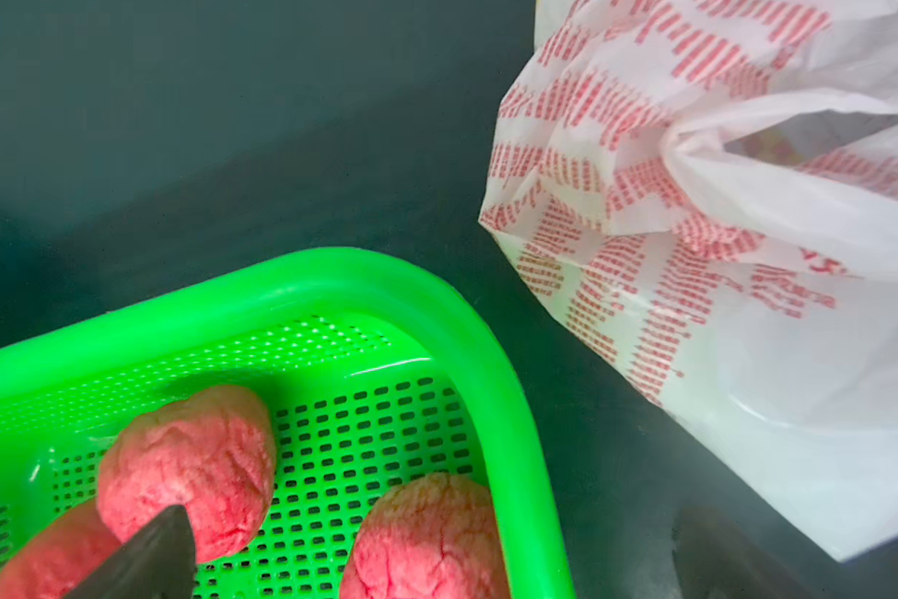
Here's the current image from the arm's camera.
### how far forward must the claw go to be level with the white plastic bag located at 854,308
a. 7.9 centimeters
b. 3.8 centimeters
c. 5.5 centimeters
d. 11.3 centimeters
c. 5.5 centimeters

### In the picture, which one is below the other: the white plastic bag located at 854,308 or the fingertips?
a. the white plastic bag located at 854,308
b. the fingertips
b. the fingertips

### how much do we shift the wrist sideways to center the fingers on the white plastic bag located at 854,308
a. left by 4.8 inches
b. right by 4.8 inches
b. right by 4.8 inches

